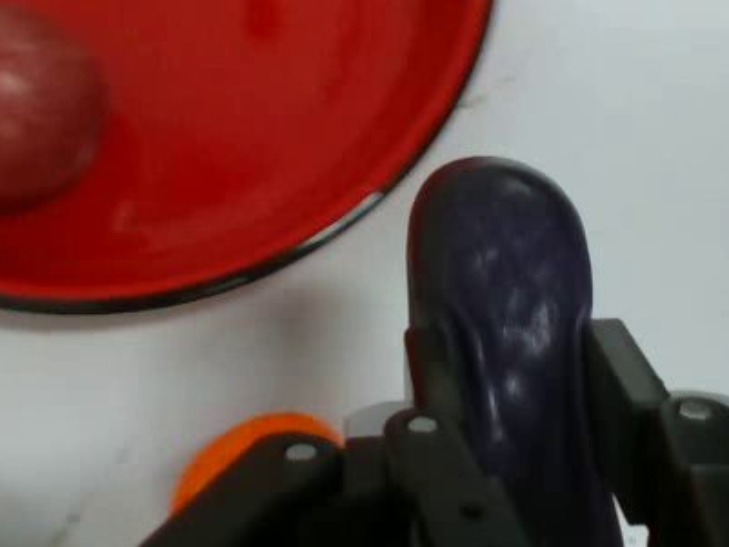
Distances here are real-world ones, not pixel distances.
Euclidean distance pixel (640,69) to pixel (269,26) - 130mm
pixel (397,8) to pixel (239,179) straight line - 84mm
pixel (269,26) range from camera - 380mm
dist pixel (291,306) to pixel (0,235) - 94mm
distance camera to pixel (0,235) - 345mm
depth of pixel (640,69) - 386mm
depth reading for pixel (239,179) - 360mm
